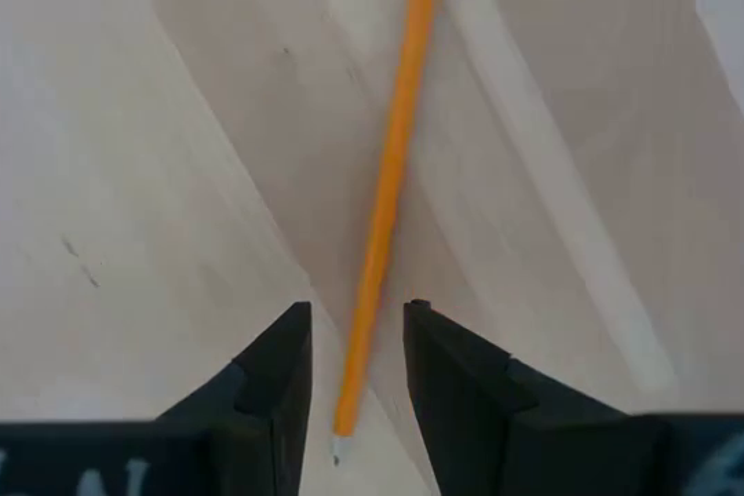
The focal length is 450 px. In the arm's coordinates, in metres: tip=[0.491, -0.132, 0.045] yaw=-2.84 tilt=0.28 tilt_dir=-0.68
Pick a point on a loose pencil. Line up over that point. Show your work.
Loose pencil: at (383, 222)
Spot straight below the gripper: (375, 283)
Gap right in the picture ≈ 0.002 m
Gap up in the picture ≈ 0.021 m
Picture right, in the arm's axes = (cos(yaw), sin(yaw)) = (cos(-2.84), sin(-2.84)) = (-0.955, -0.297)
Picture up, in the arm's axes = (-sin(yaw), cos(yaw)) = (0.297, -0.955)
Move = gap right × picture right + gap up × picture up = 0.002 × (-0.955, -0.297) + 0.021 × (0.297, -0.955) = (0.004, -0.021) m
New position = tip + move = (0.491, -0.132) + (0.004, -0.021) = (0.495, -0.153) m
Distance to move = √(0.004² + (-0.021)²) = 0.021 m
Lined up before moving (within 0.02 m)? 0.021 ≥ 0.02, so no
